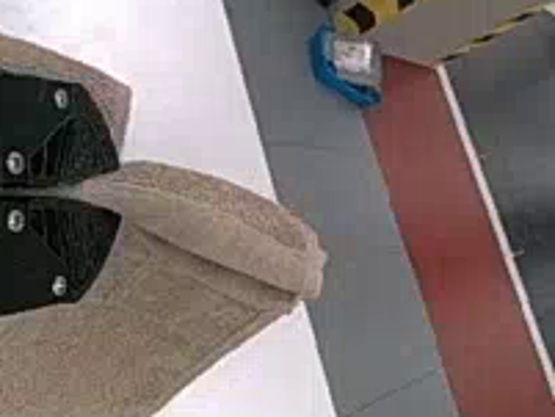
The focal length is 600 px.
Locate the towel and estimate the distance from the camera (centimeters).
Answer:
(45,363), 30.0 centimeters

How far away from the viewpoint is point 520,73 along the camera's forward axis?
412.8 cm

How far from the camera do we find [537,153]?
3757mm

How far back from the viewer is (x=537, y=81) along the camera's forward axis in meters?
4.40

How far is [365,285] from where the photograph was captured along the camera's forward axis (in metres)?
1.95

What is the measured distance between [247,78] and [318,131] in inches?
13.12

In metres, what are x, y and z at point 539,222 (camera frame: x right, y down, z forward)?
(1.502, 0.079, 3.322)

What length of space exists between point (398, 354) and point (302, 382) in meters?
1.55

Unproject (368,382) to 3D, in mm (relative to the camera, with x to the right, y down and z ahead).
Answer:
(275, 517, 1785)

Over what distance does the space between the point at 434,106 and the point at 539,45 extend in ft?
8.62

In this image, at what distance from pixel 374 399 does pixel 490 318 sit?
0.94 m

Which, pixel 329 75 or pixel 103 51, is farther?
pixel 329 75

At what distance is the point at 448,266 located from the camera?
93.87 inches

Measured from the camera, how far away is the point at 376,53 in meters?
2.24

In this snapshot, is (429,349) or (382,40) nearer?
(429,349)

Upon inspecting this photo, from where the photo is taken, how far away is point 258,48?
1.98 metres

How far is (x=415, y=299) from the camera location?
2127 millimetres

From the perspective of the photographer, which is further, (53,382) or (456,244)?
(456,244)
